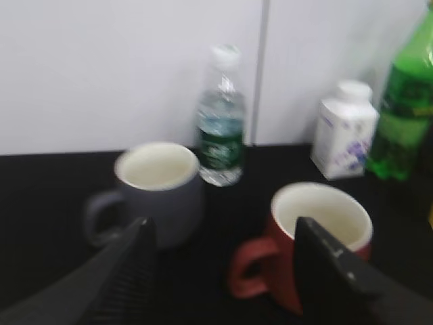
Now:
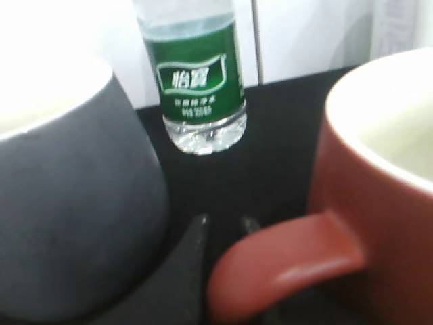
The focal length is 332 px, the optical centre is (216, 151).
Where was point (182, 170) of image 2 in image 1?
[206, 194]
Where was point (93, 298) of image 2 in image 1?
[175, 245]
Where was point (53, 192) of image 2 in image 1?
[176, 205]
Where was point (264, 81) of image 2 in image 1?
[254, 142]
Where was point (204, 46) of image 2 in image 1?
[228, 138]
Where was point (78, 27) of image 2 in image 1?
[155, 102]
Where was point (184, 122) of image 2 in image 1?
[211, 169]
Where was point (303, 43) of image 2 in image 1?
[280, 125]
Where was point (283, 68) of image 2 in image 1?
[267, 137]
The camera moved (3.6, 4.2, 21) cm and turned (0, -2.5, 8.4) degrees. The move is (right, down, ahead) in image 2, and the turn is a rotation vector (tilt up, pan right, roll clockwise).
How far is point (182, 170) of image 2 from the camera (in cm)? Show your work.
Same point in image 1: (206, 194)
Lens distortion: small
Corrected for the turn = (206, 194) rotated by (0, 2.5, -8.4) degrees = (227, 194)
Disparity in x = 227 - 182 = 45 px
Pixels from centre = 227 - 216 = 11 px
Depth = (focal length * move right - pixels from centre * move ahead) / disparity = (332 * 3.6 - 11 * 21) / 45 = (1195.2 - 231) / 45 = 964.2 / 45 = 21.4 cm
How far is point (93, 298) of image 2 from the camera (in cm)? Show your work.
Same point in image 1: (175, 245)
Lens distortion: small
Corrected for the turn = (175, 245) rotated by (0, 2.5, -8.4) degrees = (204, 249)
Disparity in x = 204 - 93 = 111 px
Pixels from centre = 204 - 216 = -12 px
Depth = (focal length * move right - pixels from centre * move ahead) / disparity = (332 * 3.6 - (-12) * 21) / 111 = (1195.2 - (-252)) / 111 = 1447.2 / 111 = 13.0 cm
